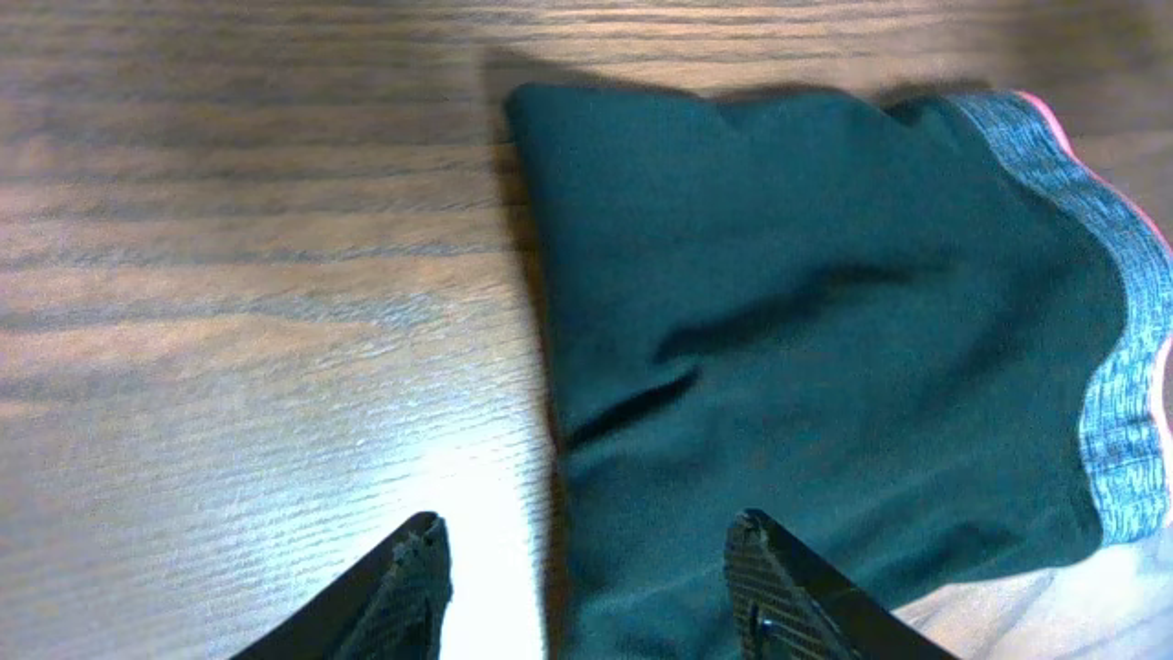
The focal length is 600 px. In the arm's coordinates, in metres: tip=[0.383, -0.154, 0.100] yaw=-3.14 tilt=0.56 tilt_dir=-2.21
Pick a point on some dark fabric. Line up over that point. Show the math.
Dark fabric: pixel (836, 308)
Where the gripper would land: (472, 425)
Error right in the picture ≈ 0.134 m
Error up in the picture ≈ 0.041 m
Picture right, in the arm's axes = (cos(yaw), sin(yaw)) = (cos(-3.14), sin(-3.14)) = (-1.000, -0.002)
Picture up, in the arm's axes = (-sin(yaw), cos(yaw)) = (0.002, -1.000)
Move = error right × picture right + error up × picture up = 0.134 × (-1.000, -0.002) + 0.041 × (0.002, -1.000) = (-0.134, -0.041) m
Goal = tip + move = (0.383, -0.154) + (-0.134, -0.041) = (0.249, -0.195) m
Length of the move = √((-0.134)² + (-0.041)²) = 0.140 m
Lined up before the move (within 0.02 m)? 0.140 ≥ 0.02, so no
